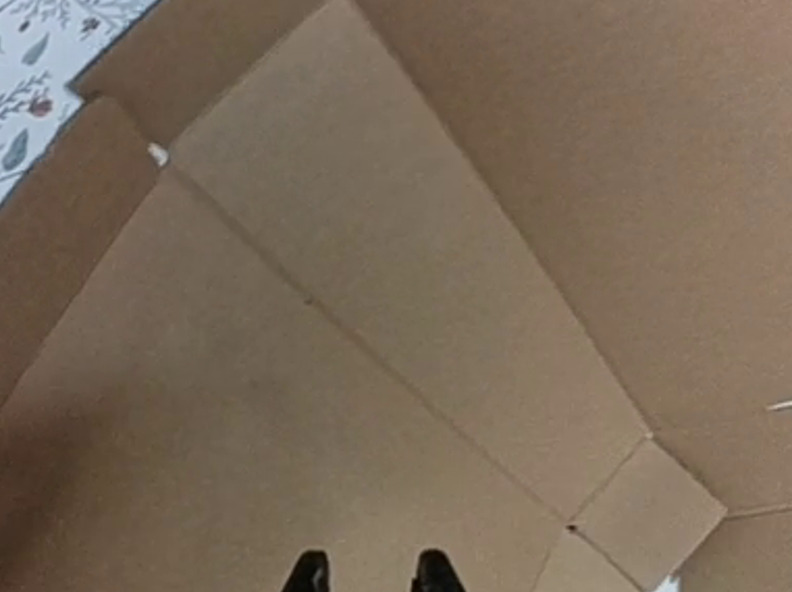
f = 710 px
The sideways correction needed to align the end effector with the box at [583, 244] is 66 mm to the right.
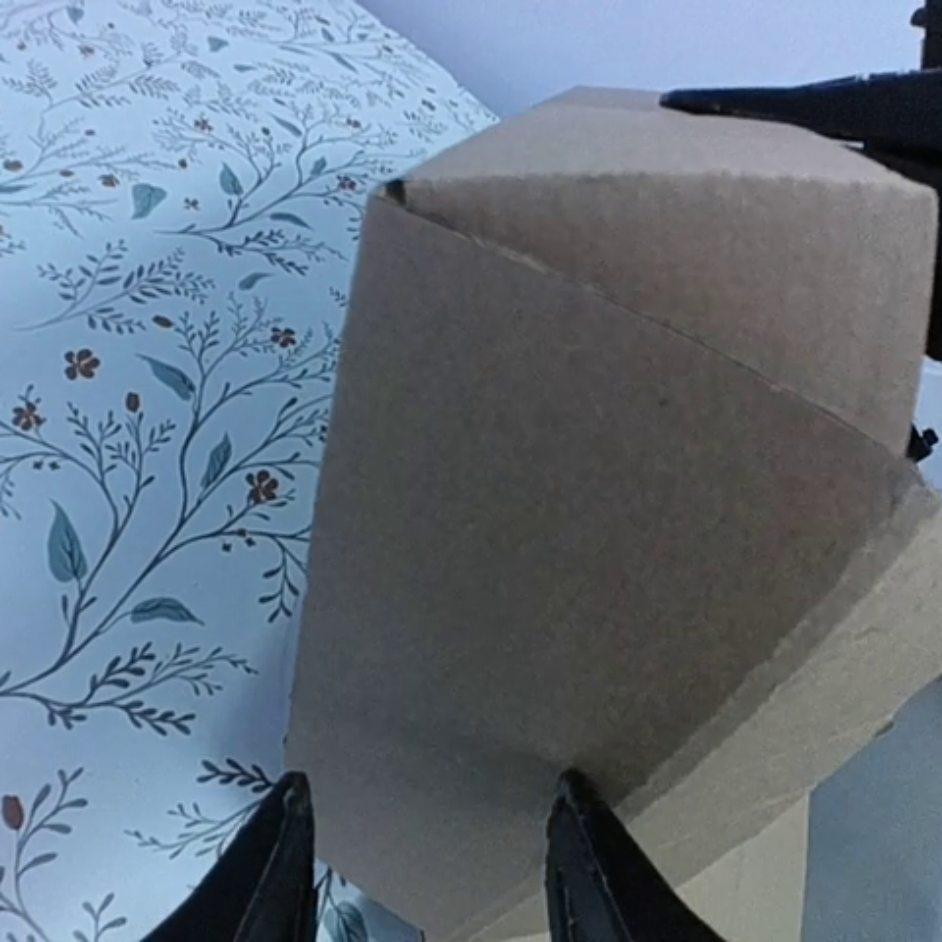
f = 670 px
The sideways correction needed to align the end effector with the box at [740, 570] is 33 mm to the right.
